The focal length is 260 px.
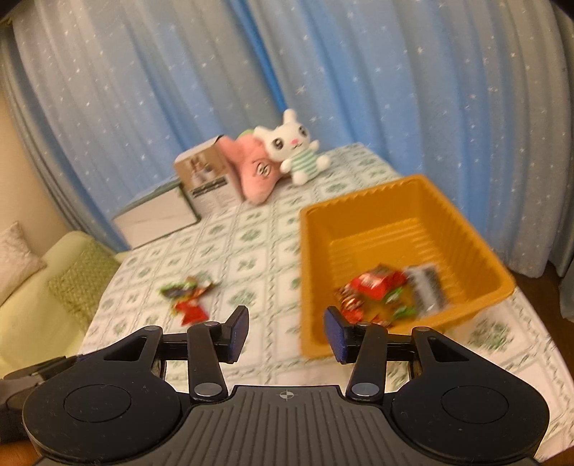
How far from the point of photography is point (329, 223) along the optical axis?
434 millimetres

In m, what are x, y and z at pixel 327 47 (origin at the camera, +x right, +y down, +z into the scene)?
(0.127, -0.608, 0.642)

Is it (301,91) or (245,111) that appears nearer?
(301,91)

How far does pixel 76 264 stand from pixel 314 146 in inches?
52.15

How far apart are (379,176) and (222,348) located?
550mm

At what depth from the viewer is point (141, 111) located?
2.827 feet

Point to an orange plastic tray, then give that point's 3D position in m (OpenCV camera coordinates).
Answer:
(413, 201), at (0.208, -0.077, 0.400)

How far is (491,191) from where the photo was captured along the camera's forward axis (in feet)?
2.742

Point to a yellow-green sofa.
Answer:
(40, 305)

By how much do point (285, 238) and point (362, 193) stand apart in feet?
0.552

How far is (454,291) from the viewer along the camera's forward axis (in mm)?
278

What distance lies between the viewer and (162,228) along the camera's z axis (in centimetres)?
73.7

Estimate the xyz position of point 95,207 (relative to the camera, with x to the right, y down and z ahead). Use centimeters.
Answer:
(-112.7, -24.1, 128.9)

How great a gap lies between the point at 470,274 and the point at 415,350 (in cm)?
24.6

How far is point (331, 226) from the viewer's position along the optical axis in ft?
1.427

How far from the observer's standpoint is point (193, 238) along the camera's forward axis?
0.661 metres

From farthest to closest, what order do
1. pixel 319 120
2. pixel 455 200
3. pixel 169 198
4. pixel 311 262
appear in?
pixel 455 200 > pixel 319 120 > pixel 169 198 > pixel 311 262

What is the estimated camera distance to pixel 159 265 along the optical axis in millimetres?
611

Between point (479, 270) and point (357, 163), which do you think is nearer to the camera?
point (479, 270)
